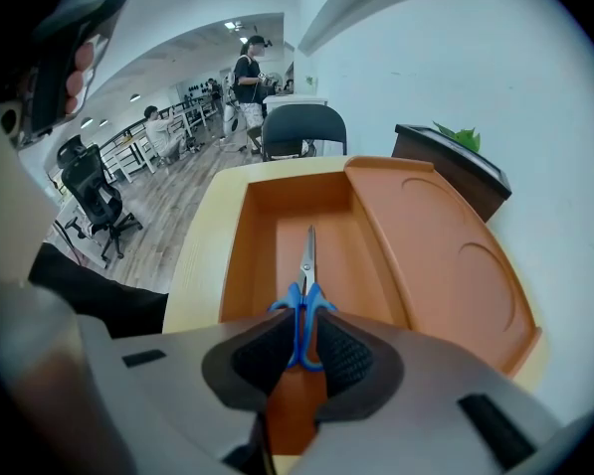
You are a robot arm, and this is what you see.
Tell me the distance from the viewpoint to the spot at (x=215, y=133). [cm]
The distance from the camera to the spot at (x=215, y=133) is 298.8 centimetres.
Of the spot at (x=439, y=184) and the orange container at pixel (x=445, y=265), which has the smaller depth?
Measured from the camera, the closer of the spot at (x=439, y=184) and the orange container at pixel (x=445, y=265) is the orange container at pixel (x=445, y=265).
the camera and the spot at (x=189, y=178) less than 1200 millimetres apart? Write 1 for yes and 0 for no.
0
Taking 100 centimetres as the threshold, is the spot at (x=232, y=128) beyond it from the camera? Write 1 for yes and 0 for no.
1
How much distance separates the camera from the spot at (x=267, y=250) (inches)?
Relative to the camera, the spot at (x=267, y=250) sits at a depth of 7.3 inches.
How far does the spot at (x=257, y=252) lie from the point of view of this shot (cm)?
Measured from the camera, the spot at (x=257, y=252) is 18.5 centimetres away.
